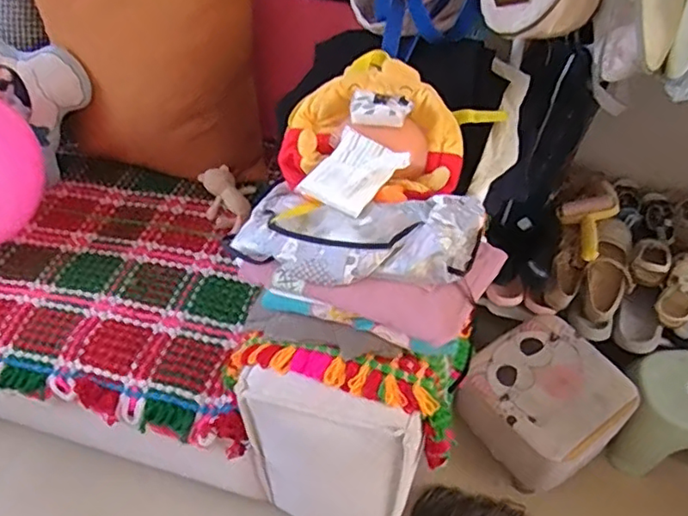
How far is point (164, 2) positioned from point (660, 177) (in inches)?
45.72

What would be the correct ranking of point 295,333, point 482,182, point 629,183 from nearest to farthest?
point 295,333 < point 482,182 < point 629,183

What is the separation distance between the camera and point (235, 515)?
1.30 meters

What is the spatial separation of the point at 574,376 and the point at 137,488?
101.1 cm

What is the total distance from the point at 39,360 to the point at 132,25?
2.133ft

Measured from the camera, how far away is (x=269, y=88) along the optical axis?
49.66 inches

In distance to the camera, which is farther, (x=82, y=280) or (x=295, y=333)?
(x=82, y=280)

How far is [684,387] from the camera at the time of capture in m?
1.17

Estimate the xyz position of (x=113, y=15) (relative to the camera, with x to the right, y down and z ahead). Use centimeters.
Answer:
(-44.2, -46.5, 114.1)

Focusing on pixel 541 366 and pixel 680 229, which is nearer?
pixel 541 366

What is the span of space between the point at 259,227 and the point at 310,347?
0.601 ft

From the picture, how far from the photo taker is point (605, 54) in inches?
31.90

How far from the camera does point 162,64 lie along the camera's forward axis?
1191 millimetres

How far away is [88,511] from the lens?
55.16 inches

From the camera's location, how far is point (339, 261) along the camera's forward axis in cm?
75.8

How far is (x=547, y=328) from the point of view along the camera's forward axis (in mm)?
1204

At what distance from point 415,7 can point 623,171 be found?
29.52 inches

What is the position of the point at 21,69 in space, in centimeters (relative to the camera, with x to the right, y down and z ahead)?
(-60.8, -35.6, 112.6)

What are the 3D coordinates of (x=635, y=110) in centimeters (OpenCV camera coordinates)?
(65.4, -33.0, 133.5)

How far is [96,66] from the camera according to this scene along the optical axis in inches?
45.90

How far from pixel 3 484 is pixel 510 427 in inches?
48.14

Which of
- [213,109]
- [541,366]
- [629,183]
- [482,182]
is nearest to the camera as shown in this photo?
[482,182]
